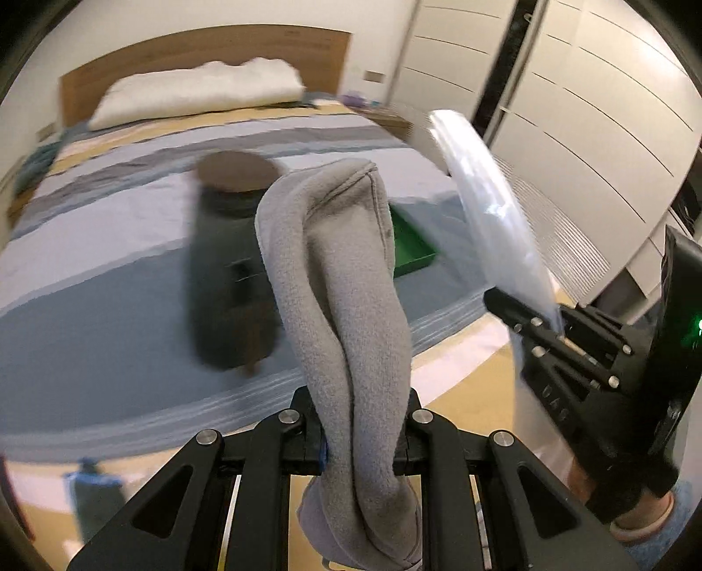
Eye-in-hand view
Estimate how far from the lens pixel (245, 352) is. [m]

0.307 m

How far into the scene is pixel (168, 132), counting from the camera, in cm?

73.9 cm

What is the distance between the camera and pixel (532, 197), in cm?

115.6 cm

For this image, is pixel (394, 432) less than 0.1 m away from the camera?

yep

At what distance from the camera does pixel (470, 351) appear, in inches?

16.4 in

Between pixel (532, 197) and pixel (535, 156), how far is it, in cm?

23.4 cm

